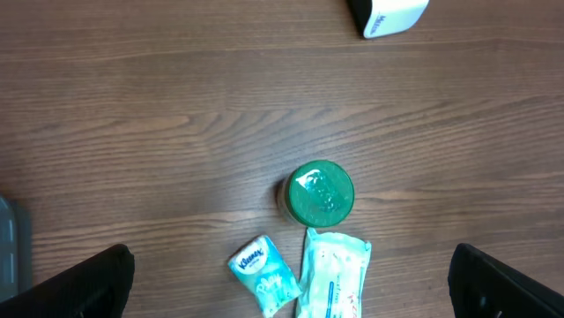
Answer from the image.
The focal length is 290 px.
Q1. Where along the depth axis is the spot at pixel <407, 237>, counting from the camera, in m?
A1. 0.366 m

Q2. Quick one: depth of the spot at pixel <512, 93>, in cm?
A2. 43.6 cm

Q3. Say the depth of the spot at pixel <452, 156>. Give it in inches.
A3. 15.7 in

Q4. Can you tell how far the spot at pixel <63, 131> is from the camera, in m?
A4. 0.330 m

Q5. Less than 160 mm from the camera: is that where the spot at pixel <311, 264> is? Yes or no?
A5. no

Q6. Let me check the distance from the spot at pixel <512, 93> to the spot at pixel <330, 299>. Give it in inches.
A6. 16.3 in

